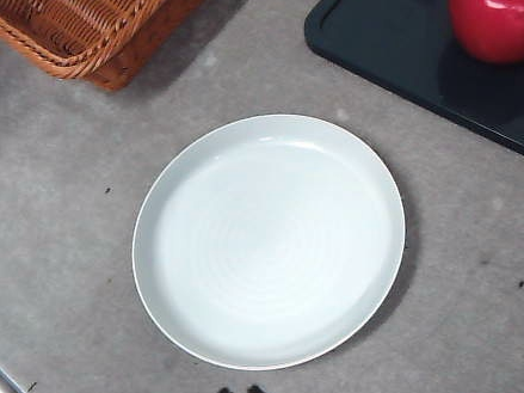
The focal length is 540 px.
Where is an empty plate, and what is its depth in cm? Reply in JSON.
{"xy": [270, 240], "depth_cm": 37.3}
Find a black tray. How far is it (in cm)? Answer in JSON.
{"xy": [419, 62], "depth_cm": 38.9}
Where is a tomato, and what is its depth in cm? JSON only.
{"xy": [511, 19], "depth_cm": 32.5}
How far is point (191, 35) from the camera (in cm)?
46.0
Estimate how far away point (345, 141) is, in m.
0.371
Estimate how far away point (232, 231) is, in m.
0.382
